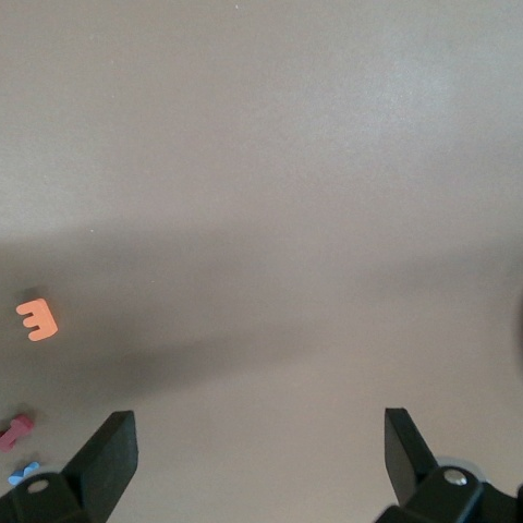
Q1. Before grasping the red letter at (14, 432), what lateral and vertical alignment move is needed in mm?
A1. 215 mm to the left, 101 mm down

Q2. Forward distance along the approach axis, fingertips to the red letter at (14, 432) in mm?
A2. approx. 175 mm

